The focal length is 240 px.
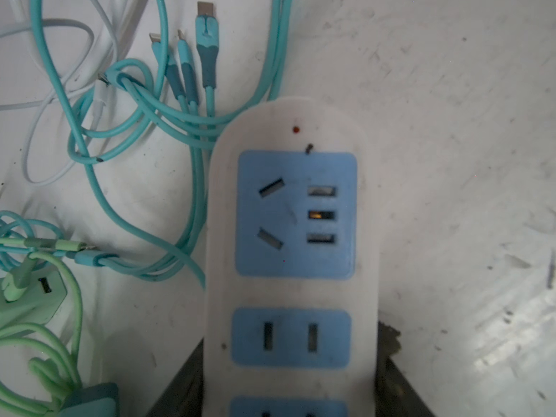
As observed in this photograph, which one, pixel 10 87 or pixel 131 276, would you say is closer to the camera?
pixel 131 276

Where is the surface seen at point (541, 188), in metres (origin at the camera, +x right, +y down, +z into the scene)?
(0.074, -0.005, 0.064)

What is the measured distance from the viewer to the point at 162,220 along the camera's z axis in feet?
0.418

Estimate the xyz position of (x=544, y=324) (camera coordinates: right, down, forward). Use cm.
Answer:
(7.5, 3.0, 6.5)

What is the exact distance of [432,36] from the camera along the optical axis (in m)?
0.073

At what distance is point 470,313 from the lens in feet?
0.237

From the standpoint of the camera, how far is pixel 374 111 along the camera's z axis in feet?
0.267

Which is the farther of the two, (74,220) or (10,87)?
(10,87)

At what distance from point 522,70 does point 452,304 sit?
2.63 inches

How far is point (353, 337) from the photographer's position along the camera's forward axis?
0.067 m

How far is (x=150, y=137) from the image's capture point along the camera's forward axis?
129mm

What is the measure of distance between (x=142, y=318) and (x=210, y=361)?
9.0 centimetres

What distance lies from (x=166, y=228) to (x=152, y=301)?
0.129ft

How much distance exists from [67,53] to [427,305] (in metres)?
0.232

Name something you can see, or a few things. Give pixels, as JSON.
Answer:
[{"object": "white-and-blue power strip", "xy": [290, 217]}]

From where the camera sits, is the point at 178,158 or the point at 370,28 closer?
the point at 370,28

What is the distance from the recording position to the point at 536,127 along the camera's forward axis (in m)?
0.064

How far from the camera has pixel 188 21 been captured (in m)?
0.114
